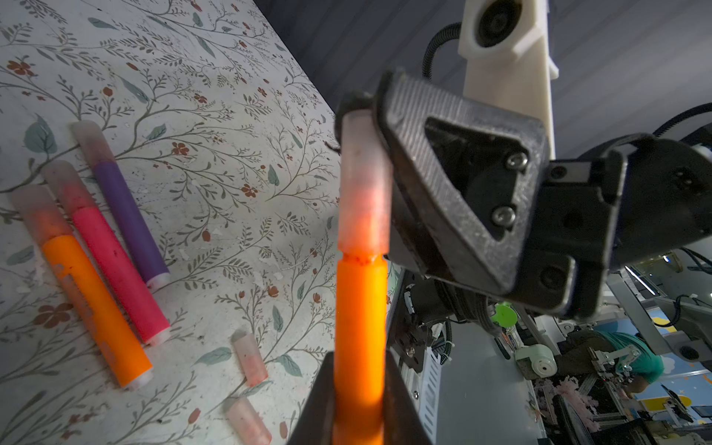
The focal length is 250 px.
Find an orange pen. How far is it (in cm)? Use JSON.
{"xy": [367, 169], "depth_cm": 6.8}
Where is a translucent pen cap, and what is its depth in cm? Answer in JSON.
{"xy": [87, 133], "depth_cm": 18.7}
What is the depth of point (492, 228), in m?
0.09
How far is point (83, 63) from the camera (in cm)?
22.3
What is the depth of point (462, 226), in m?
0.08
